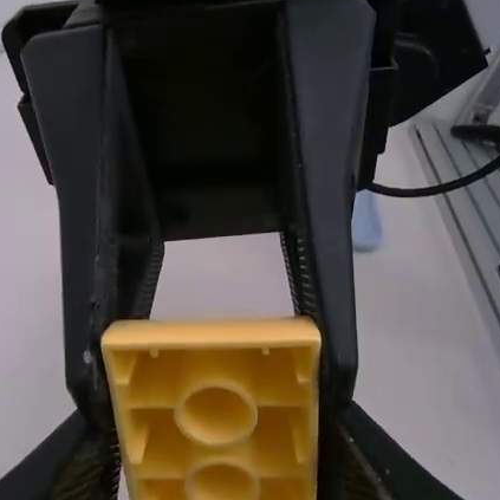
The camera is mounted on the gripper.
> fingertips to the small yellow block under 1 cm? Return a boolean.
false
